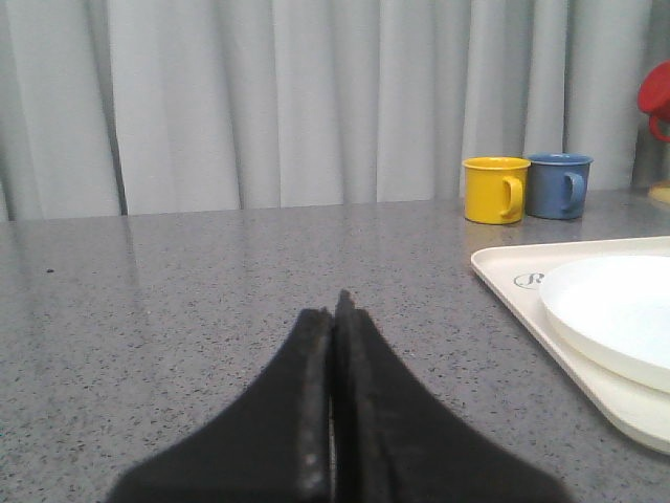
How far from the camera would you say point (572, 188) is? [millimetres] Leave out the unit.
580

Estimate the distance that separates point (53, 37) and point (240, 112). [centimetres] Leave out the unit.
23.5

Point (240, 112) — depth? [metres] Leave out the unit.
0.687

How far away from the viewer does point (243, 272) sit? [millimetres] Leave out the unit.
480

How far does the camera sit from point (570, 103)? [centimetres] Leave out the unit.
74.1

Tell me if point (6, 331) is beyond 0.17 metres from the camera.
Yep

